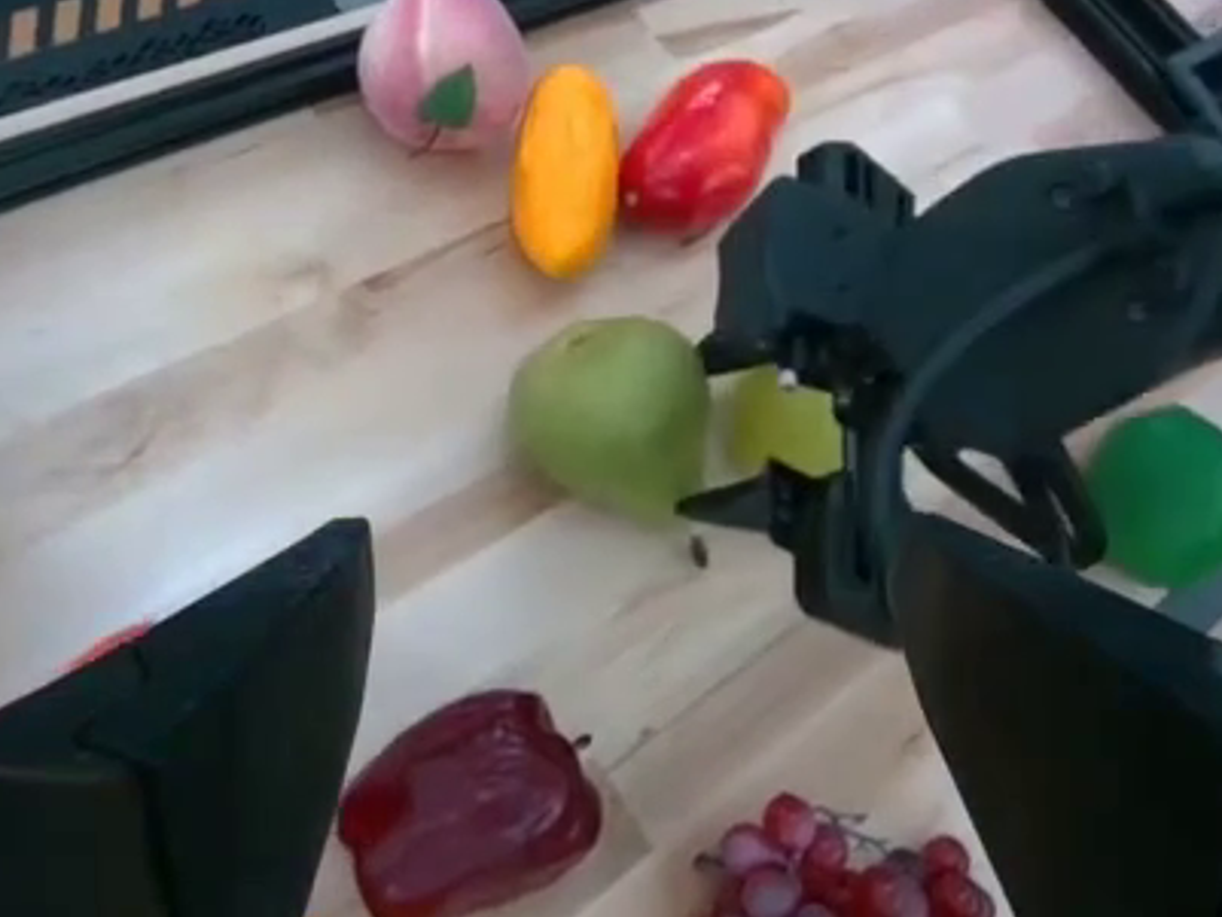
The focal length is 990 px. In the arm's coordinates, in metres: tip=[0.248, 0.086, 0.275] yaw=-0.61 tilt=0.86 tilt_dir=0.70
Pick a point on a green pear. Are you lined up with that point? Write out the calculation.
Green pear: pixel (611, 391)
Going straight down, the gripper lands at: (339, 791)
Error right in the image ~ 0.080 m
Error up in the image ~ 0.137 m
Image right, in the arm's axes = (cos(yaw), sin(yaw)) = (cos(-0.61), sin(-0.61)) = (0.820, -0.573)
Image up, in the arm's axes = (-sin(yaw), cos(yaw)) = (0.573, 0.820)
Move = error right * image right + error up * image up = 0.080 * (0.820, -0.573) + 0.137 * (0.573, 0.820) = (0.144, 0.067) m
Target = tip + move = (0.248, 0.086) + (0.144, 0.067) = (0.392, 0.153) m
Length of the move = sqrt(0.144**2 + 0.067**2) = 0.159 m
Lined up (within 0.02 m)? 0.159 >= 0.02, so no
